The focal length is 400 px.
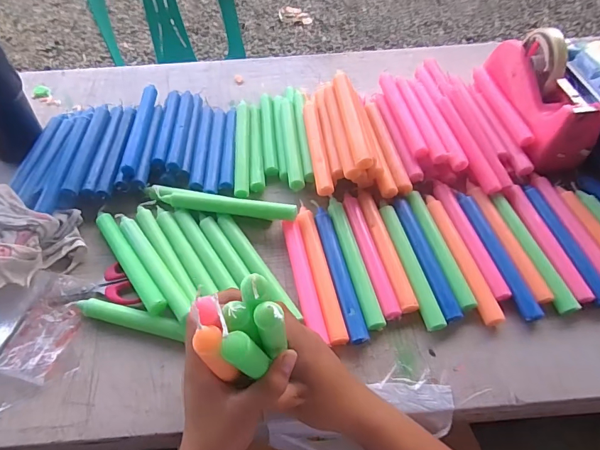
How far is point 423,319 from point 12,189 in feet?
1.569

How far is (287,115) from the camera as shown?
0.566 m

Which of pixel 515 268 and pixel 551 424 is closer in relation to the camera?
pixel 515 268

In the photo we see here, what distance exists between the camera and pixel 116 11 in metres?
1.980

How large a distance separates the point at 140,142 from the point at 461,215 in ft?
1.330

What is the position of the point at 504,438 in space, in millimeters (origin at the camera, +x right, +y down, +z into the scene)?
(500, 527, 1034)

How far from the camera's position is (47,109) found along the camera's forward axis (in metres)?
0.588

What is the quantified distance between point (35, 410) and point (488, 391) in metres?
0.419

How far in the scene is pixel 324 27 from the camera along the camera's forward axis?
1.955 m

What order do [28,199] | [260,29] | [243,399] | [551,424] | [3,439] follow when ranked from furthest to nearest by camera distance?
[260,29], [551,424], [28,199], [3,439], [243,399]

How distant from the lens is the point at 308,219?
18.64 inches

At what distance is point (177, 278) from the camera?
1.355 ft

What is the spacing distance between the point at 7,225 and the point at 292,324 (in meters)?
0.318

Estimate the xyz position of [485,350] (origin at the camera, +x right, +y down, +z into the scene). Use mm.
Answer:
(180, 123, 410)

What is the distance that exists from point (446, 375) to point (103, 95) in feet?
2.060

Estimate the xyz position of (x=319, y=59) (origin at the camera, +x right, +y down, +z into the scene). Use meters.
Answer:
(0.032, -0.281, 0.685)

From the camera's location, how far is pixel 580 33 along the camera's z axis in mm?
1906

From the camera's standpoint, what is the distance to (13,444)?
13.30 inches

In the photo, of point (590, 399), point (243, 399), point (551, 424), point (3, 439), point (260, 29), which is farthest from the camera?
point (260, 29)

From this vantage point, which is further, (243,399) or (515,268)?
(515,268)

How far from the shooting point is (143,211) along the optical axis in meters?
0.474

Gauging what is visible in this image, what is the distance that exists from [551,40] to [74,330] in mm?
644

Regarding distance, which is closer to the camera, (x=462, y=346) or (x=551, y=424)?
(x=462, y=346)
